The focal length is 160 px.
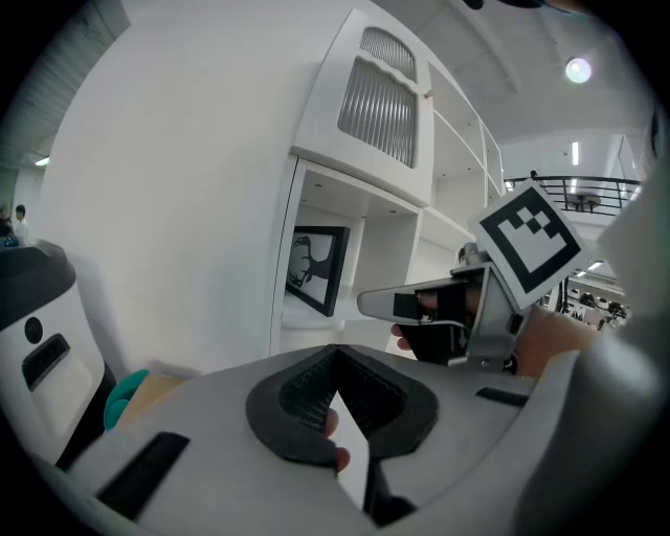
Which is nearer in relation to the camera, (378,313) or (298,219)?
(378,313)

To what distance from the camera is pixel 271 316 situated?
23.8 cm

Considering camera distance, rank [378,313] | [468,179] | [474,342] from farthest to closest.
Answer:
[468,179], [378,313], [474,342]

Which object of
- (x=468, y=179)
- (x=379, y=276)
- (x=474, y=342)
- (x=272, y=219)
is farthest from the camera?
(x=468, y=179)

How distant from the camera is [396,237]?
14.94 inches

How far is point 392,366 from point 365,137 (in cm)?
32.5

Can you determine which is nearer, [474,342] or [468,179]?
[474,342]

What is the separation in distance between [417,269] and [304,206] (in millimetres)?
564

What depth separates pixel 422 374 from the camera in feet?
0.209

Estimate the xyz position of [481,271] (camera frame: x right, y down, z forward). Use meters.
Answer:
(0.088, 0.003, 0.076)

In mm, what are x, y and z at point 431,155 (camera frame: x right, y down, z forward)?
(223, -262, 290)

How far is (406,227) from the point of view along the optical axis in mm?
351

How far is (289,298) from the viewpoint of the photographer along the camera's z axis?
12.32 inches

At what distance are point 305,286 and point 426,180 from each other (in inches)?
13.65

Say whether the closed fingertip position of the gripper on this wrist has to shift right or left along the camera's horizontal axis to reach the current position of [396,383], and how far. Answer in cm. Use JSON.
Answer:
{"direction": "right", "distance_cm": 1.9}

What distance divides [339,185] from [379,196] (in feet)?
0.255

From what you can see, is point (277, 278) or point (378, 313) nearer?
point (378, 313)

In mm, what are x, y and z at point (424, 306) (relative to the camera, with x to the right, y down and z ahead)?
(67, 30, 110)

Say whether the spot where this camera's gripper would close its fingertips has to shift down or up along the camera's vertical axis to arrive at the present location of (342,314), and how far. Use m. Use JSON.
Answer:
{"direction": "down", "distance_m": 0.037}

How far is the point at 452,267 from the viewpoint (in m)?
0.810

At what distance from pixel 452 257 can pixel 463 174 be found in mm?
458

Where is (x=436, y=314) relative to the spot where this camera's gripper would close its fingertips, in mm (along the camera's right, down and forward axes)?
(67, -18, -5)

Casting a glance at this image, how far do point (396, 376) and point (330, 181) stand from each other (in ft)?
0.917

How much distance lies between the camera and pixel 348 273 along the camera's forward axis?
53.4 cm

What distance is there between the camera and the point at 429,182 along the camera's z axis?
29.7 centimetres

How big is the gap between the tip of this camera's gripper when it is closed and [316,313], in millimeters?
174

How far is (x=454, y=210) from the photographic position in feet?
1.894
